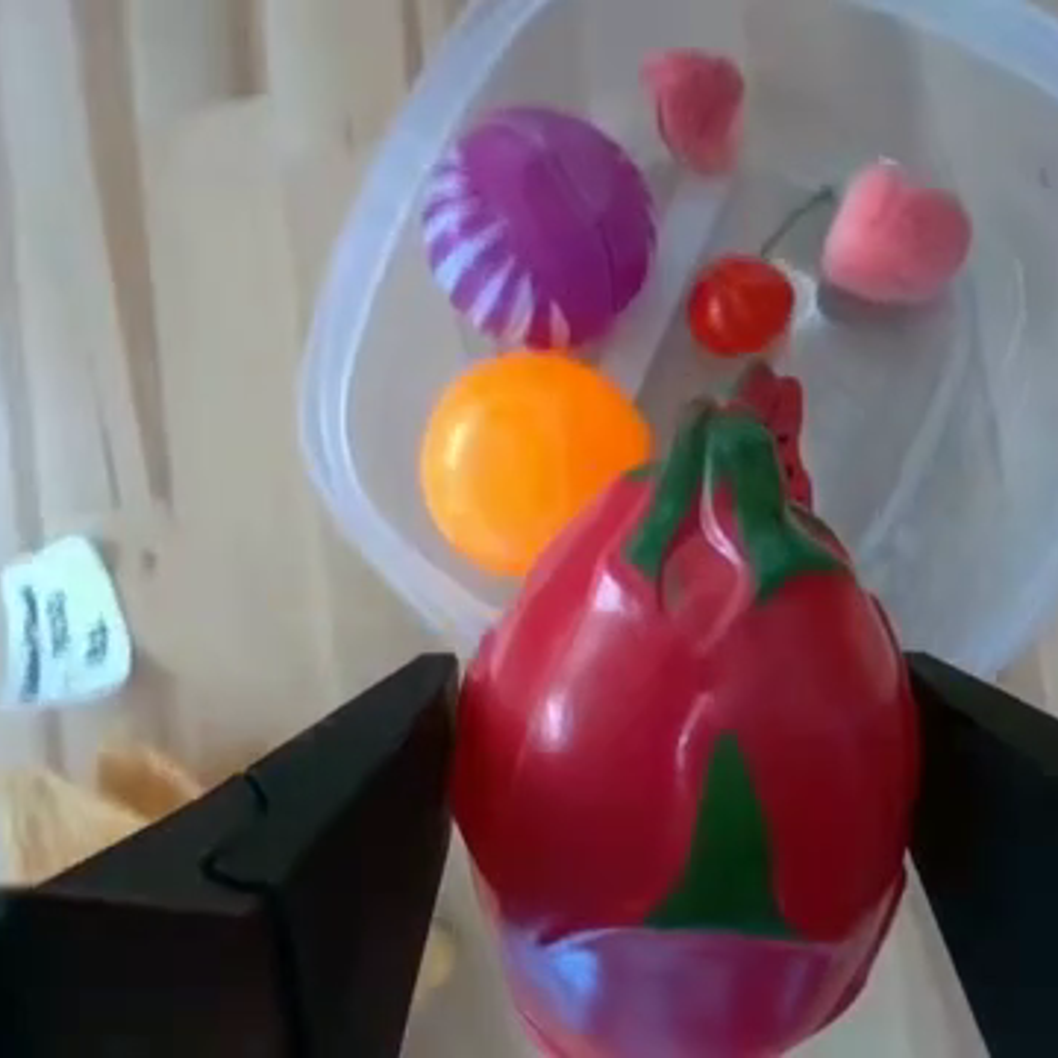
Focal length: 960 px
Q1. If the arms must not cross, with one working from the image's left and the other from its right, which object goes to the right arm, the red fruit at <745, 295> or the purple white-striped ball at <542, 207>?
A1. the red fruit

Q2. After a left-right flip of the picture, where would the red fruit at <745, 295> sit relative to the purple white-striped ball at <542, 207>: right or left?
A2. left

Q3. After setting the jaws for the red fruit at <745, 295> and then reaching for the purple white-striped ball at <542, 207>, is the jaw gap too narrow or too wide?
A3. too narrow

